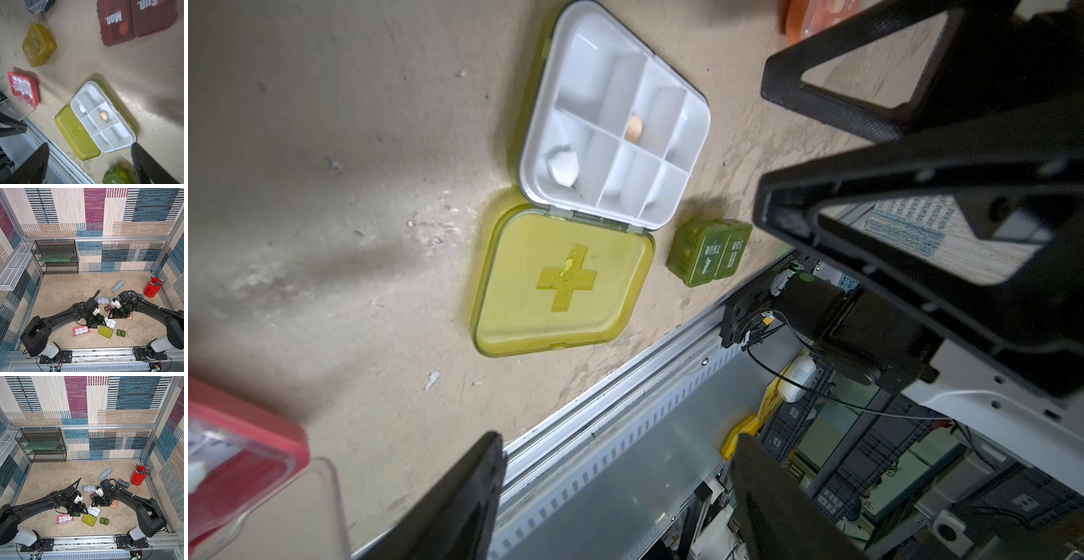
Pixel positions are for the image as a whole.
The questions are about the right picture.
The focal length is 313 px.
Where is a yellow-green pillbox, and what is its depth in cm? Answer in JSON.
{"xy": [604, 144], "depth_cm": 13.1}
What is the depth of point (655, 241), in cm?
18.7
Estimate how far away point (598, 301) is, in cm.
18.5
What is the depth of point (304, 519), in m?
0.132
